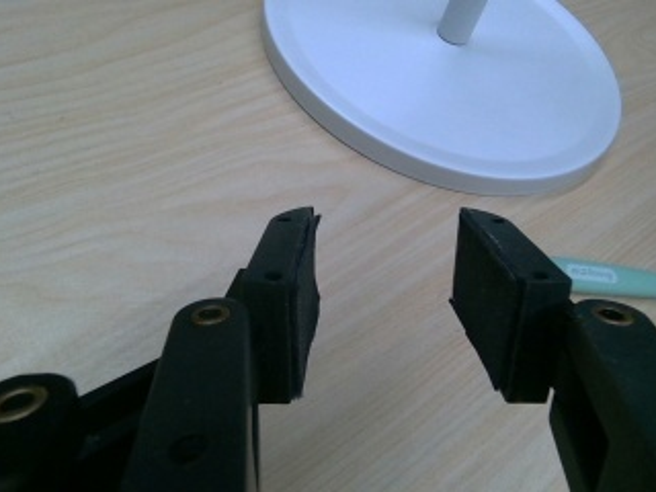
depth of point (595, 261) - 19.3 centimeters.
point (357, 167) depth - 19.7 centimeters.
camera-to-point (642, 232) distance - 21.0 centimeters.
